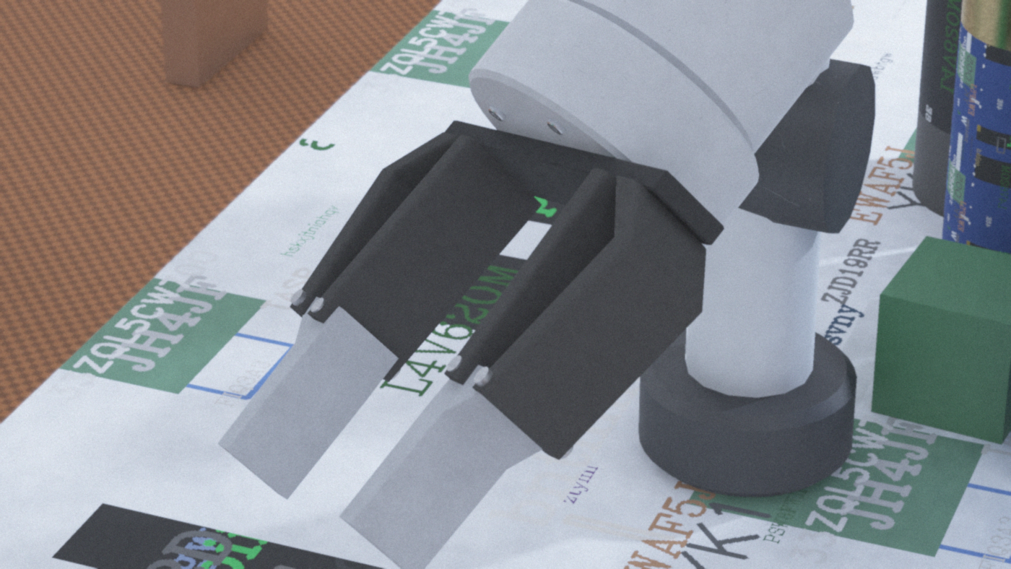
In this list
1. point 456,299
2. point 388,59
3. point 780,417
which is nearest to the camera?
point 456,299

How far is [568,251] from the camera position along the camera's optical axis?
0.66 m

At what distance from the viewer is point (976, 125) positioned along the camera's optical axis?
1117 mm

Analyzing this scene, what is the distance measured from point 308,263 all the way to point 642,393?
0.20 meters

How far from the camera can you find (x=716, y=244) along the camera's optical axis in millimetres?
995

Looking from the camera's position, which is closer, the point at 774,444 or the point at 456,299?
the point at 456,299

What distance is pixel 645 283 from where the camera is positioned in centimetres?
63.6

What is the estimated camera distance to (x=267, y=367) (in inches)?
43.50

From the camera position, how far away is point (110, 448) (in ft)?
3.46

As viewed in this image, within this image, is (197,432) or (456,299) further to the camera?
(197,432)

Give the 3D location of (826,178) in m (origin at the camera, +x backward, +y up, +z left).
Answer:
(-0.958, 0.036, -0.110)

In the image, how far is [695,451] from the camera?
3.338 feet

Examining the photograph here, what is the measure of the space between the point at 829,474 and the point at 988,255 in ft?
0.38

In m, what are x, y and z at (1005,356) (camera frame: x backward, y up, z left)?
(-1.037, -0.027, -0.185)

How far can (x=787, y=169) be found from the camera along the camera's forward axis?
960 mm

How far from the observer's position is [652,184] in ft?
2.13

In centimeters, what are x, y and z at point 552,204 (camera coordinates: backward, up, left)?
(-122.7, 3.5, -2.0)

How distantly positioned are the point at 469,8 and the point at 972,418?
17.69 inches

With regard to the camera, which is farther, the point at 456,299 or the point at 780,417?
the point at 780,417

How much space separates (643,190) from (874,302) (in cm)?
51.7

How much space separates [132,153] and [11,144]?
14.9cm

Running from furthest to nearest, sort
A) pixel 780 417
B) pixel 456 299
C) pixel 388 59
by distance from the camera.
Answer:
1. pixel 388 59
2. pixel 780 417
3. pixel 456 299

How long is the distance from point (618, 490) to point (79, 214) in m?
2.23
